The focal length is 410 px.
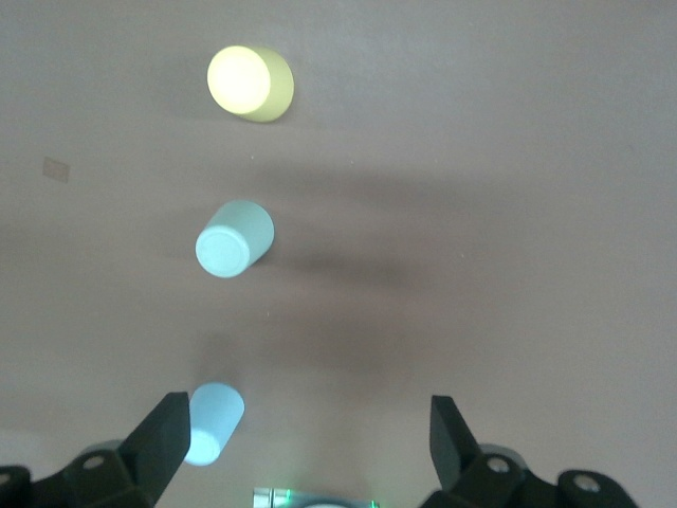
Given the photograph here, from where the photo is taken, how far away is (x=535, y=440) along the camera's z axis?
22.94 inches

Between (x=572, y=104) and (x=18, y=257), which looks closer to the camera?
(x=572, y=104)

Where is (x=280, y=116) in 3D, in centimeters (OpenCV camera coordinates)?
(-6.6, -15.2, 44.8)

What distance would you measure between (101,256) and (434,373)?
0.46m

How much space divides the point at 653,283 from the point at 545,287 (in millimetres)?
130

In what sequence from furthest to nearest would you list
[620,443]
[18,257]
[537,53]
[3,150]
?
[620,443]
[18,257]
[3,150]
[537,53]

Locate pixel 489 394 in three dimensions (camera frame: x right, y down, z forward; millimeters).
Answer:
(203, 190, 558)

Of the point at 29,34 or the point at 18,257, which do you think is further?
the point at 18,257

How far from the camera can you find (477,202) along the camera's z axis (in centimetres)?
47.1

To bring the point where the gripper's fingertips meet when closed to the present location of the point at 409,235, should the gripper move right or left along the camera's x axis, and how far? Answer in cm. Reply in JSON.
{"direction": "right", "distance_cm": 9.2}

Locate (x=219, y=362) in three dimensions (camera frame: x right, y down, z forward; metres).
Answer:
(-0.166, 0.146, 0.558)

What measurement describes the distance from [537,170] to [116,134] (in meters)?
0.48

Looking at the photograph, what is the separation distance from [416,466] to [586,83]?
0.55 metres

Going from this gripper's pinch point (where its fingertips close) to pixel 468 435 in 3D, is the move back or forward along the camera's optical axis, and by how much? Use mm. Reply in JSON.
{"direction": "back", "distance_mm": 44}

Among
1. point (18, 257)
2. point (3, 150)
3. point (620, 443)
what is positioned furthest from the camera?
point (620, 443)

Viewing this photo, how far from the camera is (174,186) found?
1.570ft

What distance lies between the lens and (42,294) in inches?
20.99

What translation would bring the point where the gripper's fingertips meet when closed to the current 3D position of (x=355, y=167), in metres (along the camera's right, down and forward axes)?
(0.027, -0.159, 0.299)

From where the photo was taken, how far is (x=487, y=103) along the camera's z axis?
0.43 m

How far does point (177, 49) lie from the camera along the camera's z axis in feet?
1.41

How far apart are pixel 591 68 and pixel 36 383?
809mm

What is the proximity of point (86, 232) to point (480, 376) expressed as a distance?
0.54 m

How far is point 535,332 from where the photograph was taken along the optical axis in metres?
0.52

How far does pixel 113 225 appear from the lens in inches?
19.58

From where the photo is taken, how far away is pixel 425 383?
0.56 m

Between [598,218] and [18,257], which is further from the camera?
[18,257]

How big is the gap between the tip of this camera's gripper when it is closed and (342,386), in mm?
417
